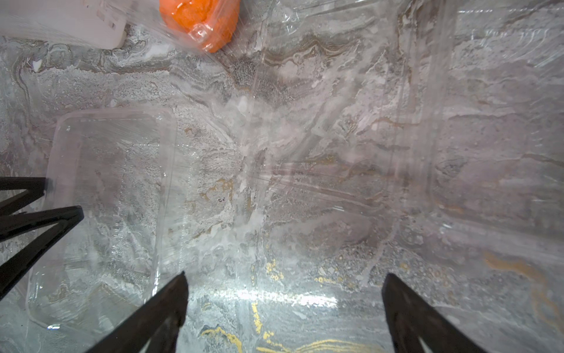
- spatial distance the surface at (348, 51) to the surface at (154, 215): 0.244 m
- the surface at (372, 175) depth value: 0.160 m
- depth at the surface at (348, 51): 0.176 m
- distance from the surface at (365, 84) to the surface at (372, 175): 0.073 m
- the surface at (365, 84) z-depth: 0.169 m
- Euclidean the surface at (154, 168)–the surface at (143, 192): 0.027 m
